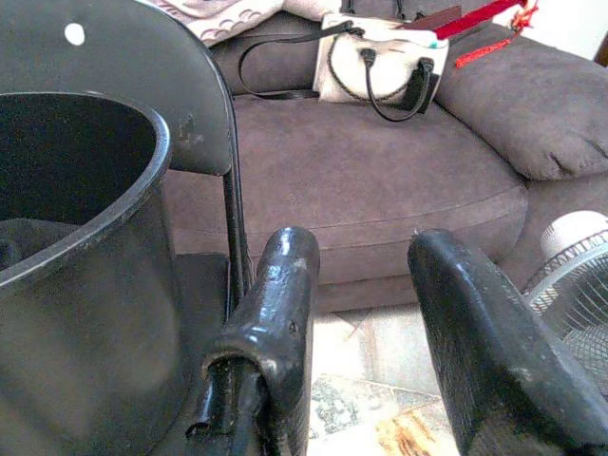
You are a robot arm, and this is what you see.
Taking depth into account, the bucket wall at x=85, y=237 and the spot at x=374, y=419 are 0.72 meters apart.
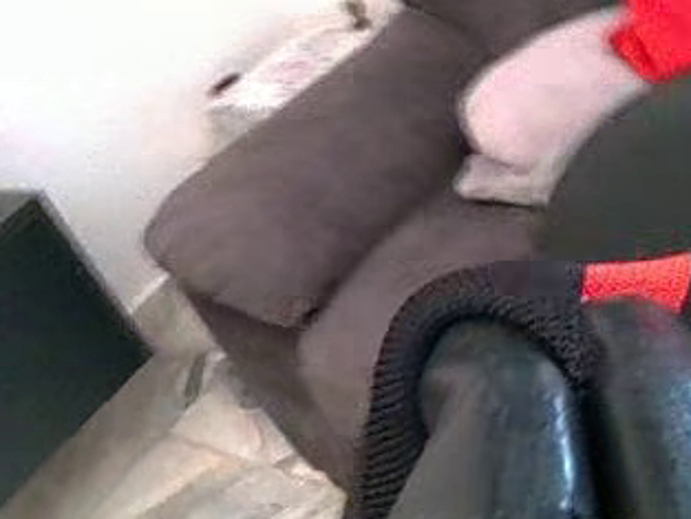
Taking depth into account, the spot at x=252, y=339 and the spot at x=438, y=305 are 0.97 meters apart.
